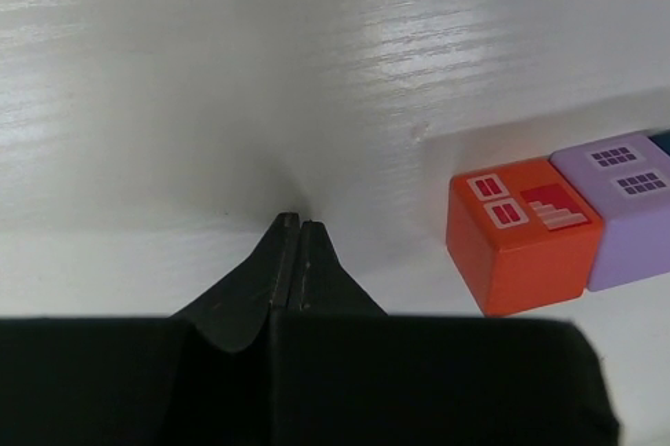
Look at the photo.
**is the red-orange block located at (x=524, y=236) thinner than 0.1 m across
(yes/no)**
Yes.

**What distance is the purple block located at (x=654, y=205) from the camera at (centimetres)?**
The purple block located at (x=654, y=205) sits about 13.4 cm away.

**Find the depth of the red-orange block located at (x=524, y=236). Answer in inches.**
Estimated at 5.2 in.

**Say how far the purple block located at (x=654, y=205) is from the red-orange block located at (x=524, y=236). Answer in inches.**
I get 1.4 in.

